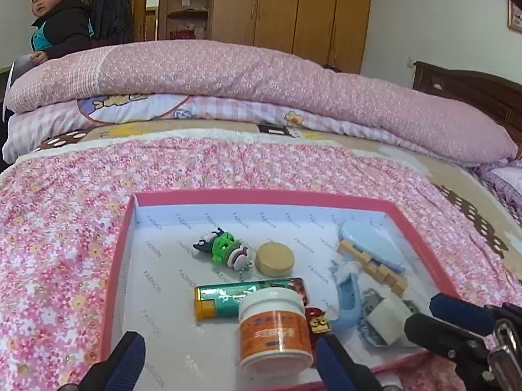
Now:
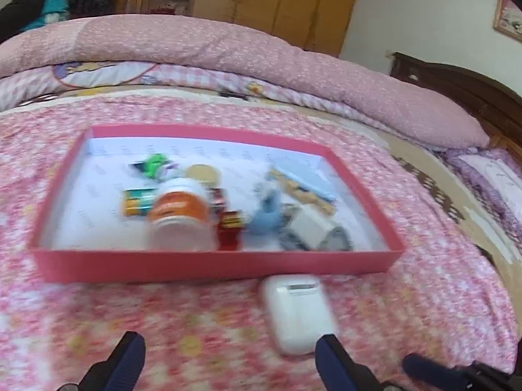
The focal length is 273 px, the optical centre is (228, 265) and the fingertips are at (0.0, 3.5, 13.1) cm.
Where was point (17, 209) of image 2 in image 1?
[64, 300]
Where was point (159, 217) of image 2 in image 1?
[256, 349]
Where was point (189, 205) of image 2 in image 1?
[291, 332]
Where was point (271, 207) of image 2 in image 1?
[354, 301]
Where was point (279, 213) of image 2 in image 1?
[361, 306]
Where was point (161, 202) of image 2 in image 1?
[254, 326]
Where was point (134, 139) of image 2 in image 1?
[188, 207]
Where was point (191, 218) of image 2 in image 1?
[294, 349]
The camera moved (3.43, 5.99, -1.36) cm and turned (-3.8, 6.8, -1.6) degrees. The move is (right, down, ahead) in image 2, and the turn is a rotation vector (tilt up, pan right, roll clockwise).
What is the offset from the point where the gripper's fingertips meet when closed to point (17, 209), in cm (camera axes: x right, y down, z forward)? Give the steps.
In image 1: (64, 300)
Lens distortion: too large to triangulate
Depth ≈ 17.8 cm
Right of the camera ≈ -18.0 cm
Down from the camera ≈ -4.8 cm
From the fingertips = (right, down, depth) - fingertips = (-18.0, -4.8, 17.8) - (0.0, 3.5, 13.1) = (-18.0, -8.3, 4.7) cm
Between the fingers? no
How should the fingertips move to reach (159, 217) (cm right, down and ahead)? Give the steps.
In image 1: (256, 349)
Lens distortion: small
Corrected for the turn = (256, 349) rotated by (3.8, -6.8, 1.6) degrees = (221, 329)
Disparity in y = 329 - 217 = 112 px
Pixels from centre = 329 - 265 = 64 px
Depth = (focal length · move down - pixels from centre · move ahead) / disparity = (273 · 5.99 - 64 · (-1.36)) / 112 = (1635.27 - (-87.04)) / 112 = 1722.31 / 112 = 15.4 cm
Right of the camera ≈ -4.1 cm
Down from the camera ≈ -2.8 cm
From the fingertips = (right, down, depth) - fingertips = (-4.1, -2.8, 15.4) - (0.0, 3.5, 13.1) = (-4.1, -6.3, 2.3) cm
Between the fingers? no
